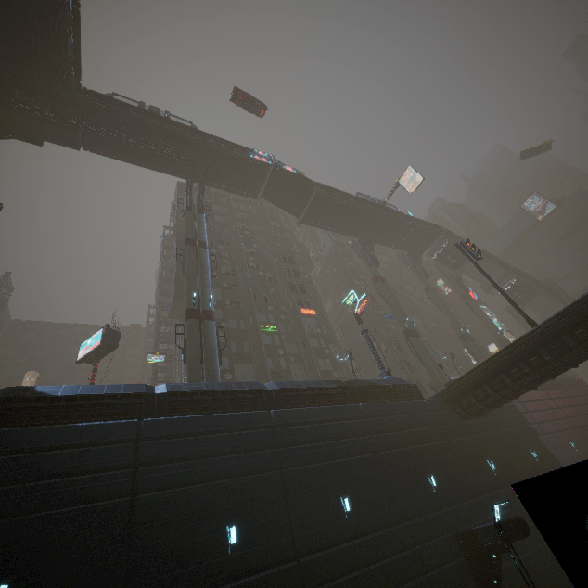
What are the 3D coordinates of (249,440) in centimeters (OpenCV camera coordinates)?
(-211, 682, 1388)

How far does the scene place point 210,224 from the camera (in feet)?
138

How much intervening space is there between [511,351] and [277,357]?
65.0 feet

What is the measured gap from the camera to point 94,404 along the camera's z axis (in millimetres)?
12702

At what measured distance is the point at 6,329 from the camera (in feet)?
218

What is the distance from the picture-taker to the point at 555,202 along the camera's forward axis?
228 ft

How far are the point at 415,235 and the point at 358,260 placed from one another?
513 inches

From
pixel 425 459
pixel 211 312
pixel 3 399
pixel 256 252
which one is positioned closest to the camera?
pixel 3 399

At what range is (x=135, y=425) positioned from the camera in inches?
486

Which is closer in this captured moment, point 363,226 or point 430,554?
point 430,554

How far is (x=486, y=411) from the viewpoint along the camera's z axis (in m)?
20.7

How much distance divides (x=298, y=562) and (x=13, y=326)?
8591 centimetres

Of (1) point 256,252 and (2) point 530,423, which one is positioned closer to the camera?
(2) point 530,423

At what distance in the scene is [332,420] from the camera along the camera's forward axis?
16.6 metres

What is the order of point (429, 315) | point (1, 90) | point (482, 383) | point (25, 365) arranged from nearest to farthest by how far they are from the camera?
point (482, 383) → point (1, 90) → point (429, 315) → point (25, 365)

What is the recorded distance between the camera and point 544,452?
23033 mm

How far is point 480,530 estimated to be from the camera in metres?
13.9

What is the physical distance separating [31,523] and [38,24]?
33.6 meters

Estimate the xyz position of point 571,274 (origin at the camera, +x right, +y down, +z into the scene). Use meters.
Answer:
(66.13, -4.84, 70.52)

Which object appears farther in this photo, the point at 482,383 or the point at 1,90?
the point at 1,90

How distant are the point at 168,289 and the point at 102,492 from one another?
45937 millimetres

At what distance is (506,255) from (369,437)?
81937 millimetres

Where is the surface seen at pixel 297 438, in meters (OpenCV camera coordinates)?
(0.16, 7.26, 14.95)
